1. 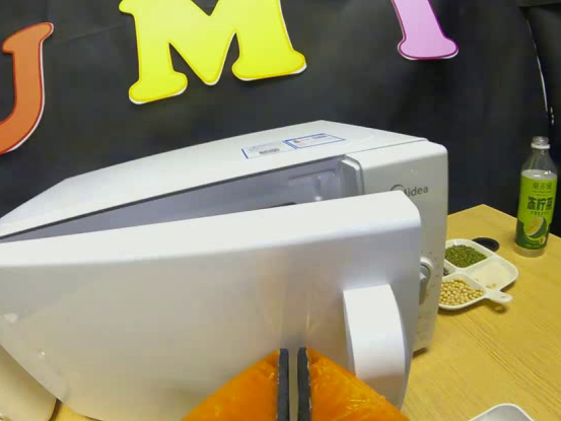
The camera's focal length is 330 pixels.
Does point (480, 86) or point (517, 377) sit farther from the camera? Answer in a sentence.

Comparing point (517, 377) and point (480, 86), the more distant object is point (480, 86).

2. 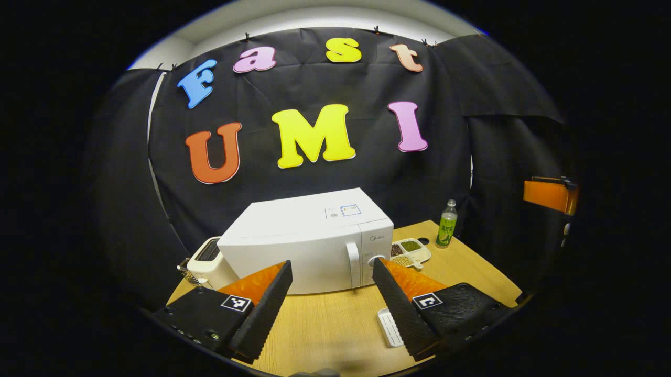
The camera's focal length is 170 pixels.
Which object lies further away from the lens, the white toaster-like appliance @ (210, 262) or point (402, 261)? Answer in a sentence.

In terms of distance to the camera, between the white toaster-like appliance @ (210, 262) and point (402, 261) the larger belongs to point (402, 261).

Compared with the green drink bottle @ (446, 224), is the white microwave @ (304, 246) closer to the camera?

yes

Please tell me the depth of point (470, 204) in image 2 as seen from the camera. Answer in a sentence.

Point (470, 204) in image 2 has a depth from the camera of 718mm.

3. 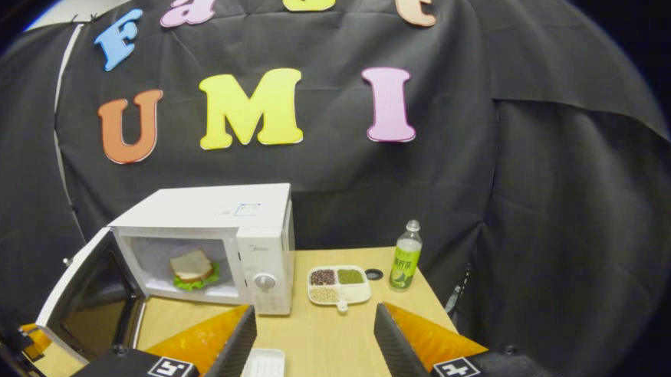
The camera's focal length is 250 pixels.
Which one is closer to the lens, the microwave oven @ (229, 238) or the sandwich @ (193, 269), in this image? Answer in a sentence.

In the comparison between the microwave oven @ (229, 238) and the sandwich @ (193, 269), the closer to the camera is the microwave oven.

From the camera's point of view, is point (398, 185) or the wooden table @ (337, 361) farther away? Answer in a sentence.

Of the wooden table @ (337, 361) and point (398, 185), the one sitting further away is point (398, 185).

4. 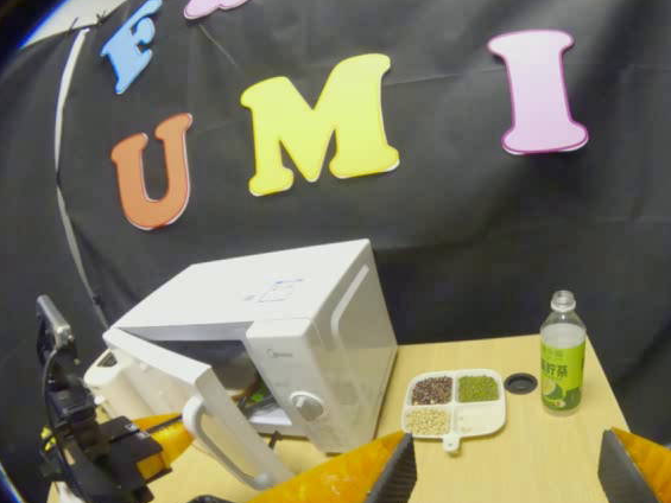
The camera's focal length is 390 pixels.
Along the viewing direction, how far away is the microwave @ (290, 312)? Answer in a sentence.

From the lens, the microwave @ (290, 312) is about 446mm away.

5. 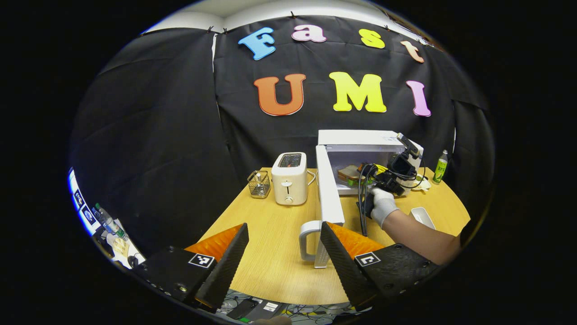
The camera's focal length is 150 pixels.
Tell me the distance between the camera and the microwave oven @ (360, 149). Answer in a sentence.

Judging by eye, the microwave oven @ (360, 149) is 423mm from the camera.

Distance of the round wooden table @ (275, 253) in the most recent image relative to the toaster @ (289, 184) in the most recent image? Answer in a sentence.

The direct distance between the toaster @ (289, 184) in the most recent image and the round wooden table @ (275, 253) in the most recent image works out to 249mm.

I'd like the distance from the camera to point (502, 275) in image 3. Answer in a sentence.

Point (502, 275) in image 3 lies at roughly 747mm from the camera.

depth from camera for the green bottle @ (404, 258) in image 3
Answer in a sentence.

From where the picture was taken, the green bottle @ (404, 258) in image 3 is about 530mm away.

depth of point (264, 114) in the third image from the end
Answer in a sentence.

Point (264, 114) in the third image from the end lies at roughly 768mm from the camera.

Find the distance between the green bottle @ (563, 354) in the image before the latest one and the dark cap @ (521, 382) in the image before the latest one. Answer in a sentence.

Measured in 3D, the distance from the green bottle @ (563, 354) in the image before the latest one to the dark cap @ (521, 382) in the image before the latest one is 161mm.

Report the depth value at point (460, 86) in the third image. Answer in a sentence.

Point (460, 86) in the third image lies at roughly 757mm from the camera.

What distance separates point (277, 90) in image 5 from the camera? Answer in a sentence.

The range from the camera to point (277, 90) in image 5 is 714mm.

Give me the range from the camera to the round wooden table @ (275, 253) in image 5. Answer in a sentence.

The picture puts the round wooden table @ (275, 253) in image 5 at a depth of 322mm.

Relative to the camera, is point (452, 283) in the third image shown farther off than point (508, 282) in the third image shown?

yes

